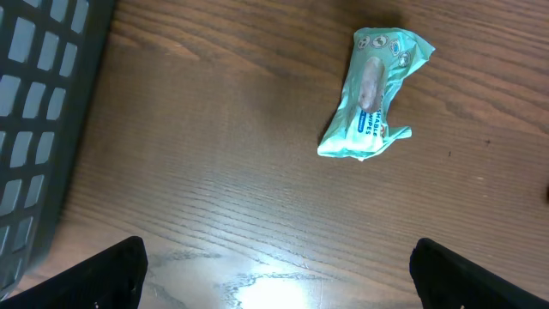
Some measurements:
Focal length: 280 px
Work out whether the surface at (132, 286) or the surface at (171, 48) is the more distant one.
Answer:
surface at (171, 48)
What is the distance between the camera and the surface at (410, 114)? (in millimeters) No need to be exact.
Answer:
268
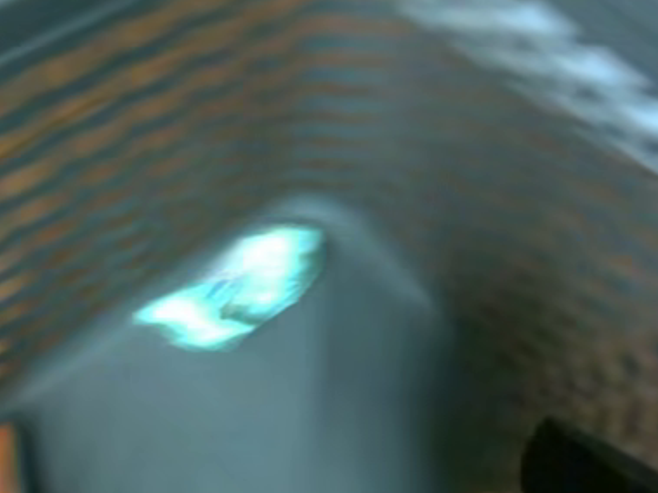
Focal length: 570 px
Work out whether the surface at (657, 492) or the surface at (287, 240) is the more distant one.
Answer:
surface at (287, 240)
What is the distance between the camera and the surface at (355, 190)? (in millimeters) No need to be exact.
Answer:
413
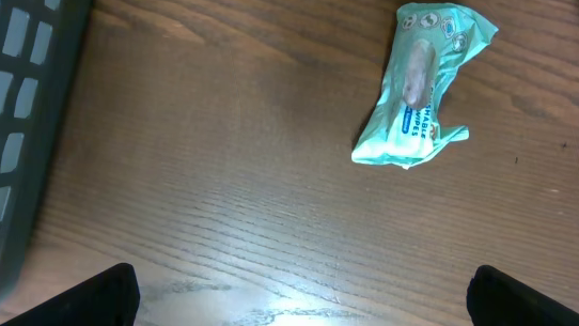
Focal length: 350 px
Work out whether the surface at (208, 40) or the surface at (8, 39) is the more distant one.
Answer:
surface at (208, 40)
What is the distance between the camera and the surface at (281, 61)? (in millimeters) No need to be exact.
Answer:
267
